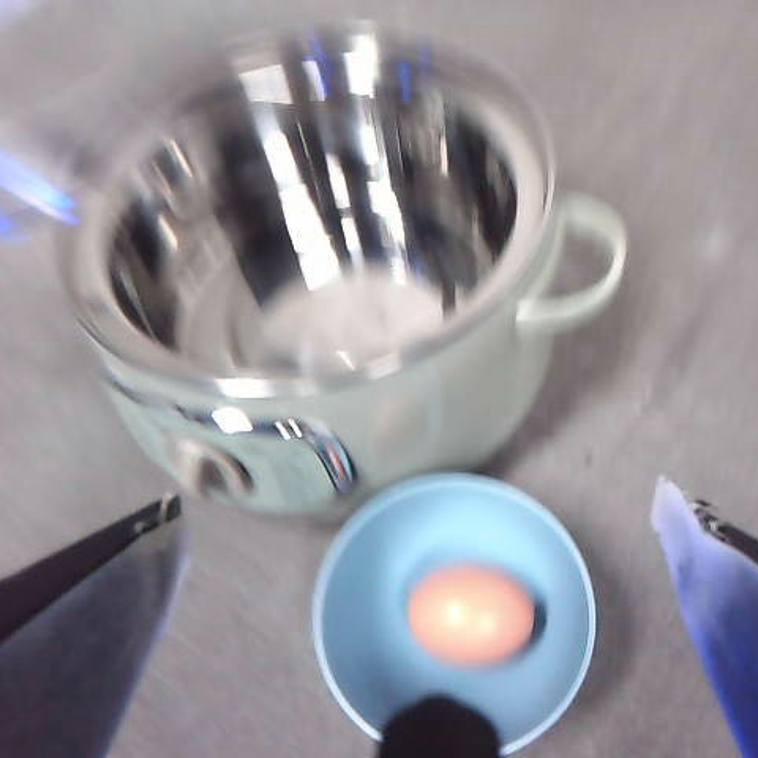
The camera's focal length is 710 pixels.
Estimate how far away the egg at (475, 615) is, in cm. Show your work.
Actual size ≈ 5.8 cm
Opposite edges: (408, 615), (534, 615)
Size in pixels = 534 - 408 = 126 px
Depth = focal length × actual size / size in pixels = 710 × 5.8 / 126 = 32.7 cm
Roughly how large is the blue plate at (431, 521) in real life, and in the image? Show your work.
Actual size ≈ 12.1 cm
Opposite edges: (314, 593), (595, 627)
Size in pixels = √((595 - 314)² + (627 - 593)²) = 283 px
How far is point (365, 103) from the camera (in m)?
0.398
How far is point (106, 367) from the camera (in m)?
0.315
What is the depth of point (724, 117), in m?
0.565
